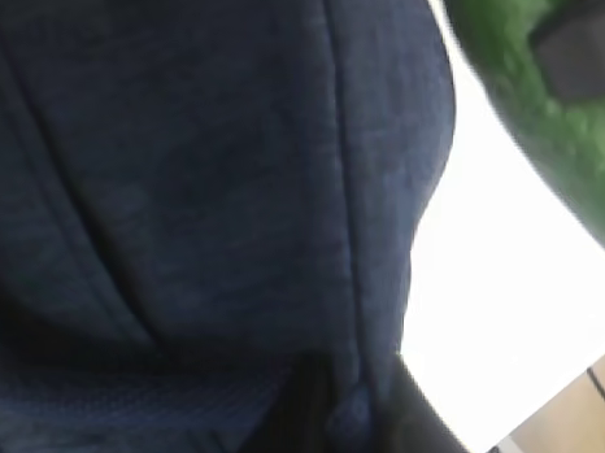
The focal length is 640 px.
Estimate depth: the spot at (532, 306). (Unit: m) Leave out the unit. 0.350
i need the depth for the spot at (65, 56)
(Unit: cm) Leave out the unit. 13.2
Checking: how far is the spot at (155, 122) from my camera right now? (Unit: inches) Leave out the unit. 5.3
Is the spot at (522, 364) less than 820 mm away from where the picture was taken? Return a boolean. true
